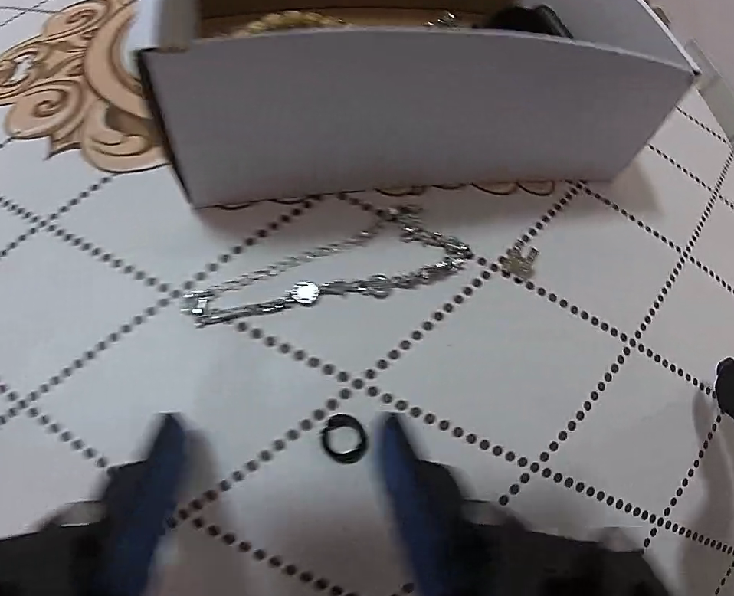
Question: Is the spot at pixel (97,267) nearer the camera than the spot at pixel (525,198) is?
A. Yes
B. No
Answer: A. Yes

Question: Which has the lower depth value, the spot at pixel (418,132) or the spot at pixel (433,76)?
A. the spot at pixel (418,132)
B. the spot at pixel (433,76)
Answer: B. the spot at pixel (433,76)

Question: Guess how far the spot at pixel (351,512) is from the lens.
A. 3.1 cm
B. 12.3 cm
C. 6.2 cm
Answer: B. 12.3 cm

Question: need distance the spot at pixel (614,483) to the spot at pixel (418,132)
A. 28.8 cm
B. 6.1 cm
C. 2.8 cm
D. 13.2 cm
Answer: D. 13.2 cm

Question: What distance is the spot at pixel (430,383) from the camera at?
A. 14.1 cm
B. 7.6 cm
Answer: A. 14.1 cm

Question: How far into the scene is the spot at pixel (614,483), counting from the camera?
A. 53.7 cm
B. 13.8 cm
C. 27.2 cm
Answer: B. 13.8 cm

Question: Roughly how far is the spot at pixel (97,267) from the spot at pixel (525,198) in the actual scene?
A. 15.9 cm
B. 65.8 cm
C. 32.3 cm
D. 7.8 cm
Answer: A. 15.9 cm

